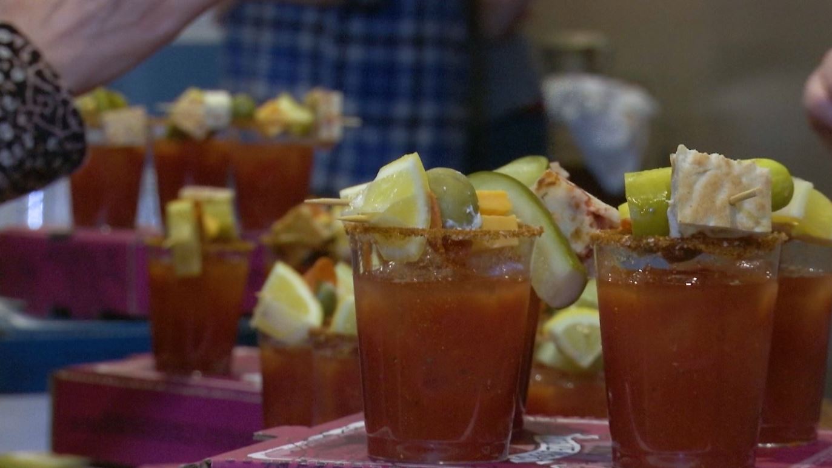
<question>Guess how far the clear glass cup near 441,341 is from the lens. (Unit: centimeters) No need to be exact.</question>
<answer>It's about 69 cm away.</answer>
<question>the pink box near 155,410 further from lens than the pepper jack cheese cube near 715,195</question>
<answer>yes</answer>
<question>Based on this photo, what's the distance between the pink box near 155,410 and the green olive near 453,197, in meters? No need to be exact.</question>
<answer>Somewhere around 0.41 m.</answer>
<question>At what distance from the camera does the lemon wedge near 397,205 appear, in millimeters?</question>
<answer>Approximately 686 mm.</answer>
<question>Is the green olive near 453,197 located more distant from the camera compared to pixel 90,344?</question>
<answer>no</answer>
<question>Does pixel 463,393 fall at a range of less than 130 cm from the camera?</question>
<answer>yes</answer>
